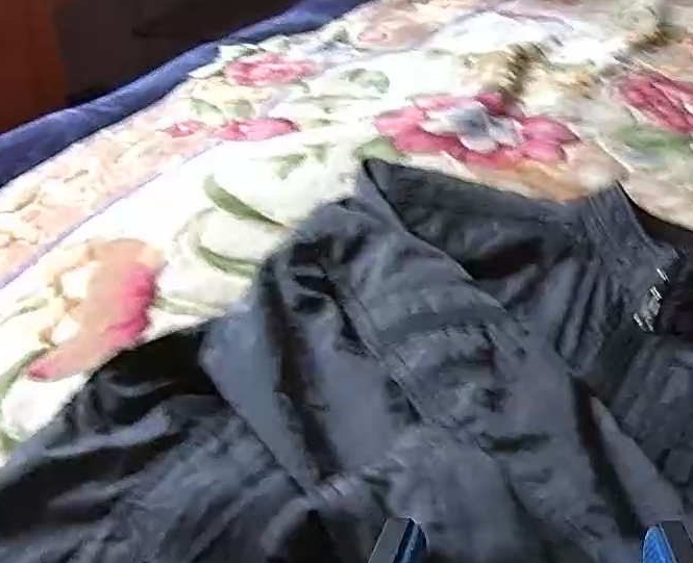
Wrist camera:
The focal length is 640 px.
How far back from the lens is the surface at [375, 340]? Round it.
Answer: 40 centimetres or so.
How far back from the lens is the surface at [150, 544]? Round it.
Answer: 32 centimetres or so.
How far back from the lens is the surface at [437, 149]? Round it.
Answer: 68 centimetres or so.
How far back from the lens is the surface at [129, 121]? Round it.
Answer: 77 centimetres or so.
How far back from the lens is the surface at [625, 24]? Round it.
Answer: 106 centimetres or so.
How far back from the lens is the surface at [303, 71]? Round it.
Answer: 87 centimetres or so.
